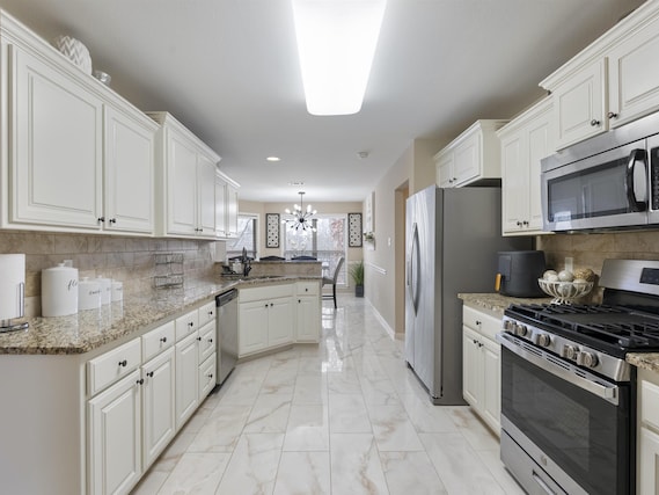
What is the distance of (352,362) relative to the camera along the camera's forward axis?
3768 millimetres

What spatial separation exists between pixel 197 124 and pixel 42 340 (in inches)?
97.7

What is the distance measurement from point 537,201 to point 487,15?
3.72ft

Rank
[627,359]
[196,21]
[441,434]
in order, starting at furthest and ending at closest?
[441,434] → [196,21] → [627,359]

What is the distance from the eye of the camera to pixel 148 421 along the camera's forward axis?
1.82 m

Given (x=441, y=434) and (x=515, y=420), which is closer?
(x=515, y=420)

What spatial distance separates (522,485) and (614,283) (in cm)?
116

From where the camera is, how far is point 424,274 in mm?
2956

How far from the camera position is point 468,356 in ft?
8.56

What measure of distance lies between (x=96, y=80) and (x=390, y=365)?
11.1ft

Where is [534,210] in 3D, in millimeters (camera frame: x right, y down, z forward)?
(1339, -243, 2283)

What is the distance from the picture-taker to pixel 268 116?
10.3ft

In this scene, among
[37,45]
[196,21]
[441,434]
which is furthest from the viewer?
[441,434]

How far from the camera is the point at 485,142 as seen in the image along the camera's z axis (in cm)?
279

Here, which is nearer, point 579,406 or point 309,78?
point 579,406

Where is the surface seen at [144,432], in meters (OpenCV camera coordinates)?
(-0.96, 0.96, 1.77)

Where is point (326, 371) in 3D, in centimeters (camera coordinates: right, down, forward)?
(-4, 125, 350)

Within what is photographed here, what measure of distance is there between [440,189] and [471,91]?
775 millimetres

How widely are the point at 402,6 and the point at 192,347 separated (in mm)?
2424

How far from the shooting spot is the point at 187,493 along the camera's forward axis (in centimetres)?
176

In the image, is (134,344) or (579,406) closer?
(579,406)

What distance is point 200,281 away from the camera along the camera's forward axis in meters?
3.96

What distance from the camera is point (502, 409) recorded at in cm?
200
